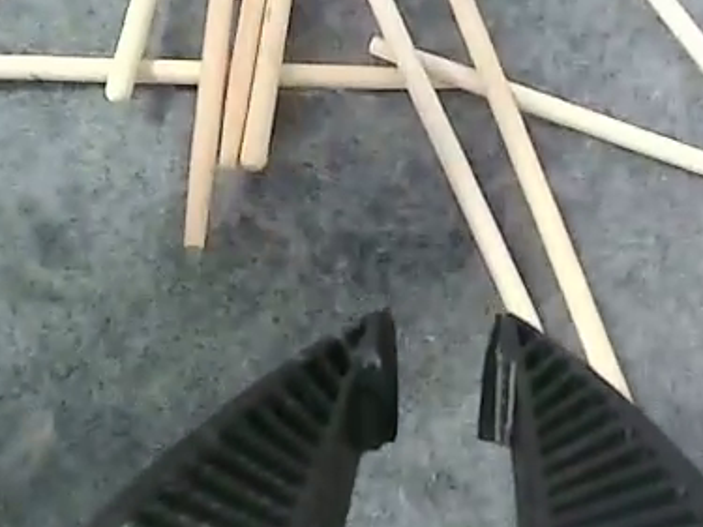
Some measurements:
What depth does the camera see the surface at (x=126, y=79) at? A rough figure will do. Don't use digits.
twenty-one centimetres
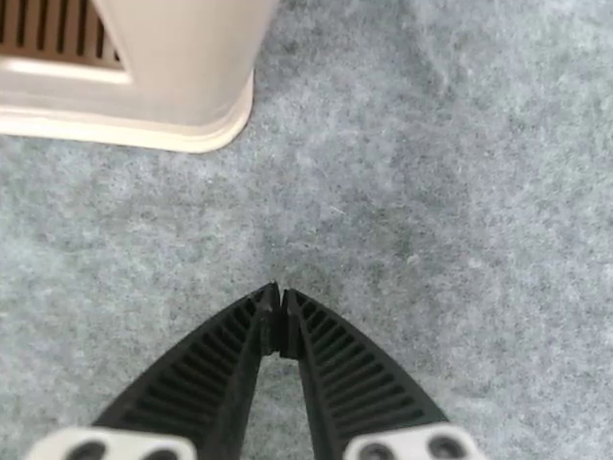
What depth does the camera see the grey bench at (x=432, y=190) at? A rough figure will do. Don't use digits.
fifteen centimetres
